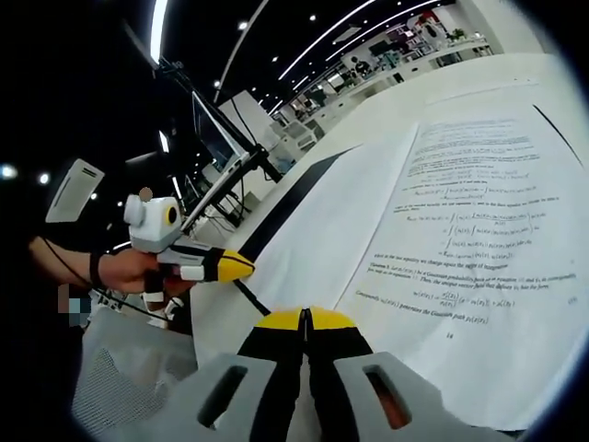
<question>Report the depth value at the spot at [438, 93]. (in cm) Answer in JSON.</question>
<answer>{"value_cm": 27.8}</answer>
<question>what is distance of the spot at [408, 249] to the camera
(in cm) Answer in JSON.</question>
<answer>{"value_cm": 10.9}</answer>
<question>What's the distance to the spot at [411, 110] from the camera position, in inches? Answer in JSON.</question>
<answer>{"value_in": 11.9}</answer>
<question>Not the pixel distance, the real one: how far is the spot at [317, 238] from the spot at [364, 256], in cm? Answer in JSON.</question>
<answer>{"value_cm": 7.3}</answer>
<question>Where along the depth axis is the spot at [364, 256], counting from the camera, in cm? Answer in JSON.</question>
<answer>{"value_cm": 13.2}</answer>
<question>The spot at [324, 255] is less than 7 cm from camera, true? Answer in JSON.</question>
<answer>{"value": false}</answer>
